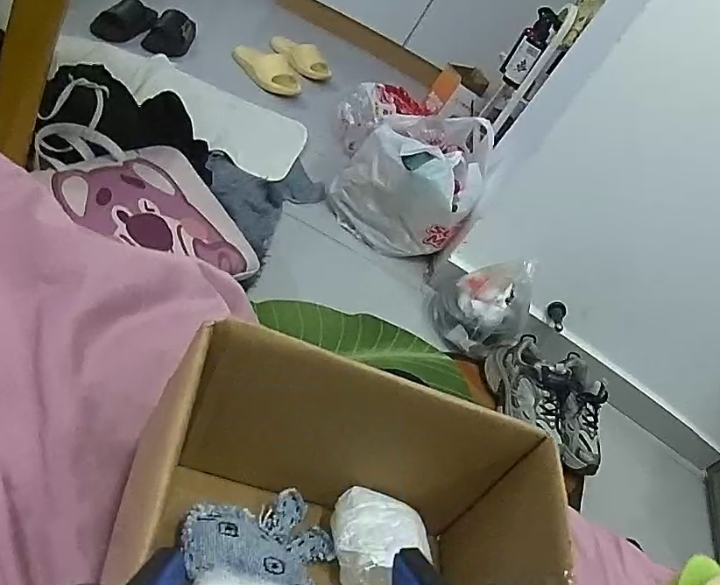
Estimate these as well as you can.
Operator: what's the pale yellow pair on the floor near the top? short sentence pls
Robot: They're a pair of slip-on sandals.
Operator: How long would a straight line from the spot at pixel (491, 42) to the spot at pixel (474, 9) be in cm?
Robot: approximately 13.6 cm
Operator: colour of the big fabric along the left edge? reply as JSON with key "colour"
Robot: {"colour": "pink"}
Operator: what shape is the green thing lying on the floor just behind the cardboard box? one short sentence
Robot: It's shaped like a big pointed leaf.
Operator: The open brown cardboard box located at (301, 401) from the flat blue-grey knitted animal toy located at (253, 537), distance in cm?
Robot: approximately 5.9 cm
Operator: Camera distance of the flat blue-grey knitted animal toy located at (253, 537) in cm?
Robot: approximately 24.7 cm
